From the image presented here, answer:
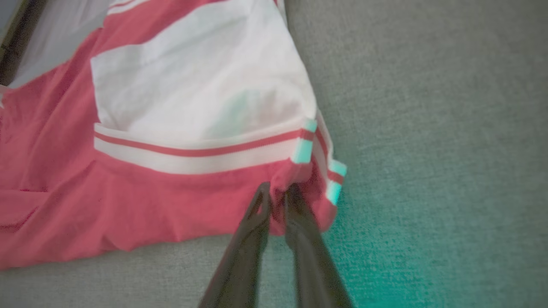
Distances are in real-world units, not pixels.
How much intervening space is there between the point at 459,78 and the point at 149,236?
0.18 m

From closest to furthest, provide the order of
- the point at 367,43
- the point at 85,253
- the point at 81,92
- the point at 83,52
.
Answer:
the point at 367,43 < the point at 85,253 < the point at 81,92 < the point at 83,52

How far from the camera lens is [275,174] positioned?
0.10 metres

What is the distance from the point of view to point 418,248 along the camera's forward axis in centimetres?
9.1

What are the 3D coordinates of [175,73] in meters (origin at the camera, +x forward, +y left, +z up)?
(0.134, 0.063, 0.063)

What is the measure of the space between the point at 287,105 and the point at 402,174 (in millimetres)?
64

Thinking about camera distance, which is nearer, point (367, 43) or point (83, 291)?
point (367, 43)

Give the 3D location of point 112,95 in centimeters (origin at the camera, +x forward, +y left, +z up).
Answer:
(13.2, 10.3, 4.9)

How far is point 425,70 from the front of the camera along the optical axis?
0.339 ft

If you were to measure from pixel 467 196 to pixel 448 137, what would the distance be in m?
0.03

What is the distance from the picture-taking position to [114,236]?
126 mm

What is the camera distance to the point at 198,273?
0.12m

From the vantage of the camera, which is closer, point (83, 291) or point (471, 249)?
point (471, 249)

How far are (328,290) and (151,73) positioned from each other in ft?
0.51

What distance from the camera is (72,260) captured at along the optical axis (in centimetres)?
15.7

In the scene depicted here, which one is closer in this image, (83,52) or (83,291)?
(83,291)

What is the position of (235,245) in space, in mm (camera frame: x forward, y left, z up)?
(69, 12, -24)

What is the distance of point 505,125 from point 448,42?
0.05 metres

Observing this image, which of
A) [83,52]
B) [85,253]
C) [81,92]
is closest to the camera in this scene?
[85,253]

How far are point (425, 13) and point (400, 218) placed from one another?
0.366 feet

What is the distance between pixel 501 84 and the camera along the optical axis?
0.09m

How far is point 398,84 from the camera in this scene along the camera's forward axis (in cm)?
10.6

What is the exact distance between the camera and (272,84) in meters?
0.11
